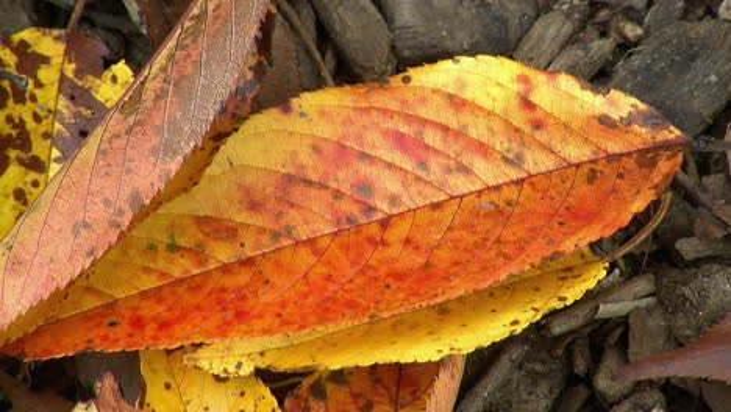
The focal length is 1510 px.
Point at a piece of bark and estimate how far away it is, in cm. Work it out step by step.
Location: (592, 303)
Endpoints: (545, 330), (653, 278)
Apparent size = sqrt((653 - 545)^2 + (330 - 278)^2) = 120 px
Real size: about 2.0 cm
Distance from the camera = focal length * real size / apparent size = 1510 * 2.0 / 120 = 25.2 cm
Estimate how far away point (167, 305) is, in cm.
22.6
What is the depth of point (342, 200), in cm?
22.6
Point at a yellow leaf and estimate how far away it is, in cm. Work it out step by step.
Location: (417, 325)
Endpoints: (186, 359), (605, 272)
Apparent size = sqrt((605 - 186)^2 + (359 - 272)^2) = 428 px
Real size: about 6.6 cm
Distance from the camera = focal length * real size / apparent size = 1510 * 6.6 / 428 = 23.3 cm
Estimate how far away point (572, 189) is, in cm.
22.9
